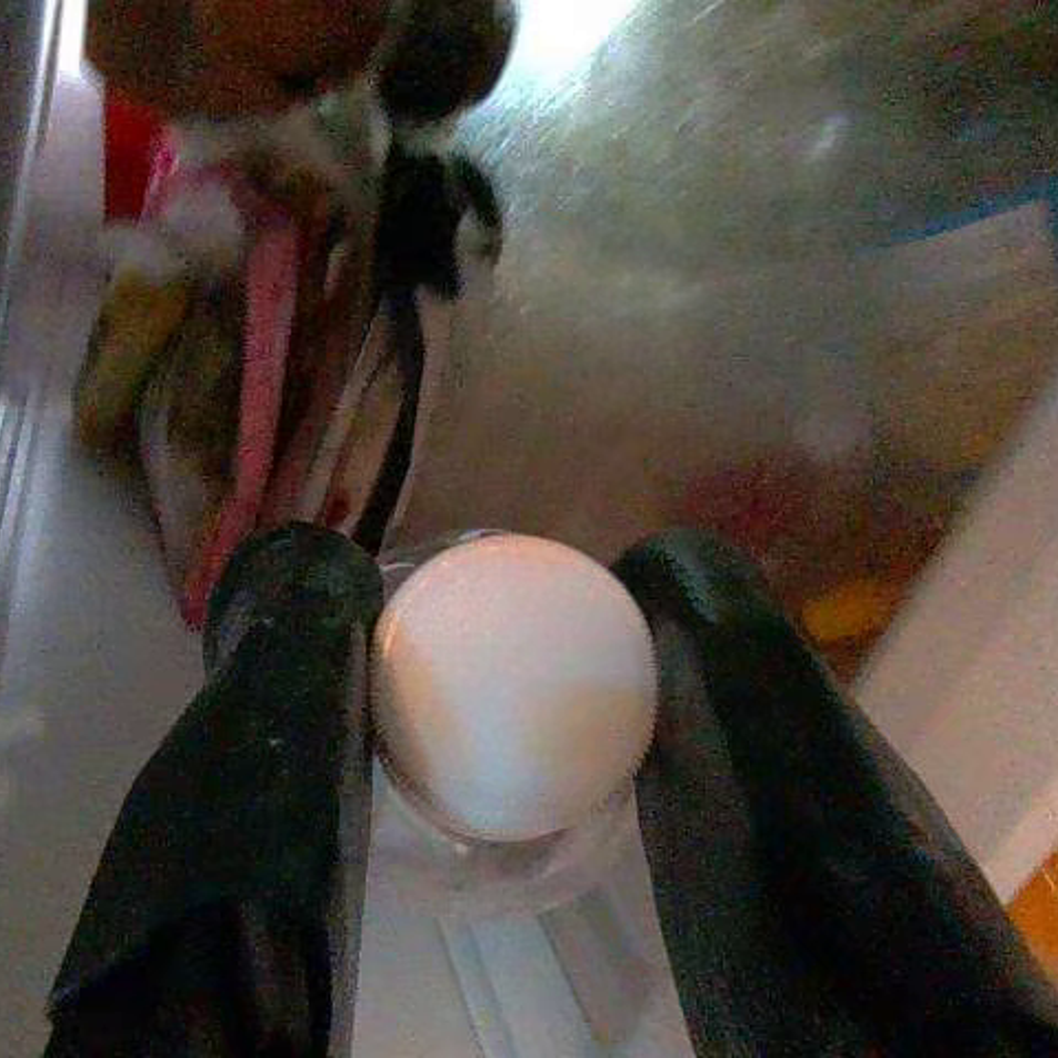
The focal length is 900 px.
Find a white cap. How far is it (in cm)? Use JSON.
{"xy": [512, 649], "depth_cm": 8.3}
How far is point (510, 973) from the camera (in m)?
0.22
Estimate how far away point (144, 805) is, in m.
0.06
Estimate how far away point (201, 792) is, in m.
0.06
